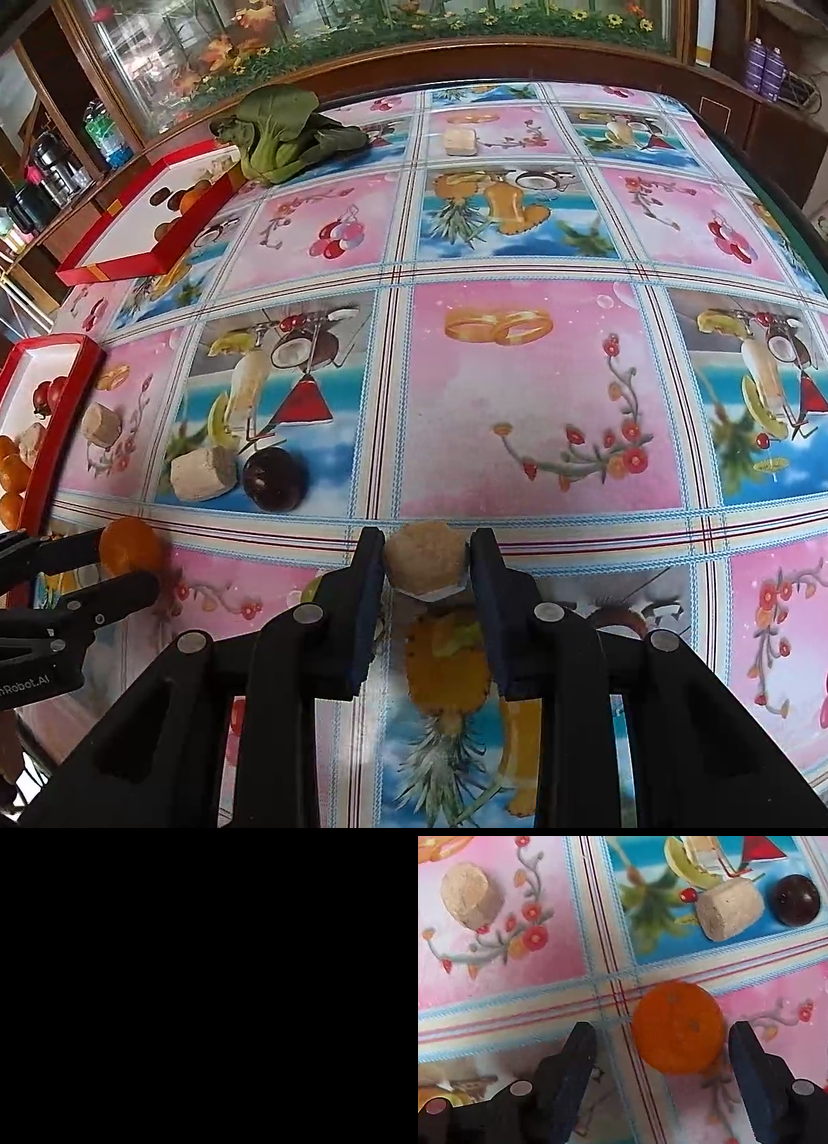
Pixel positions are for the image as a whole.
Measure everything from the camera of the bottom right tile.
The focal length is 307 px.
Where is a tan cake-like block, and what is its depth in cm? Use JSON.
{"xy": [729, 914], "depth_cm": 13.1}
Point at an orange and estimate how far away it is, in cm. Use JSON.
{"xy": [678, 1027], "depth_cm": 11.8}
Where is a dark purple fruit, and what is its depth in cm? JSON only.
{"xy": [797, 899], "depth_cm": 14.4}
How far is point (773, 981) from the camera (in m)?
0.150
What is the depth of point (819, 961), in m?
0.160
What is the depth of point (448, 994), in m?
0.117
